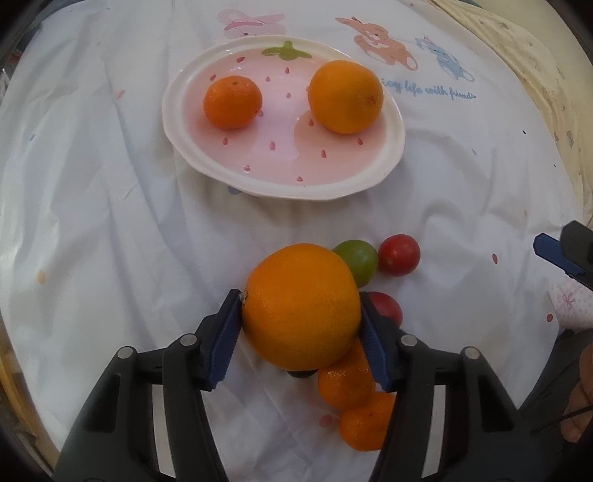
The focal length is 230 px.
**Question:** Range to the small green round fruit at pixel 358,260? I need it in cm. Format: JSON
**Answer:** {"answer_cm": 13.5}

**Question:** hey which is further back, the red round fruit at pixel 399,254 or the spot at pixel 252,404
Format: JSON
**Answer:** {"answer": "red round fruit at pixel 399,254"}

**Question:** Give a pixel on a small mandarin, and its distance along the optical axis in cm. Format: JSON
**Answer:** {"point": [232, 102], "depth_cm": 13.4}

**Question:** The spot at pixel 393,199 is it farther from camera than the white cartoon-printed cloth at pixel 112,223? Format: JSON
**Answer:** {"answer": true}

